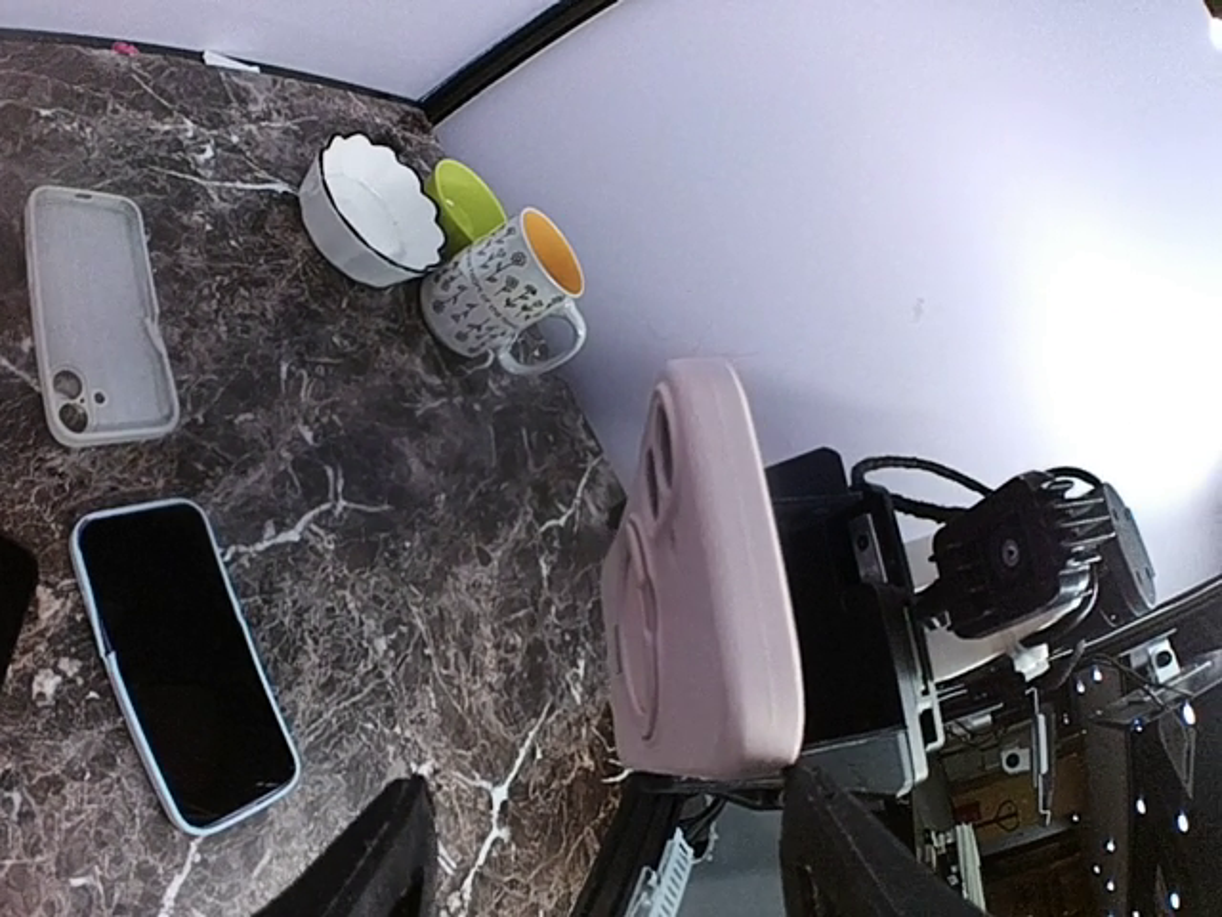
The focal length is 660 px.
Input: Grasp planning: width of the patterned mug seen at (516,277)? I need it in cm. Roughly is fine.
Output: Best guess: 13 centimetres.
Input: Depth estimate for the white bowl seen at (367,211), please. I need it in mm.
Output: It's about 479 millimetres away.
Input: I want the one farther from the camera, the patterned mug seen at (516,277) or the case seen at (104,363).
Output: the patterned mug
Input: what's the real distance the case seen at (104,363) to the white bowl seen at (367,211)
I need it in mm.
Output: Around 270 millimetres.
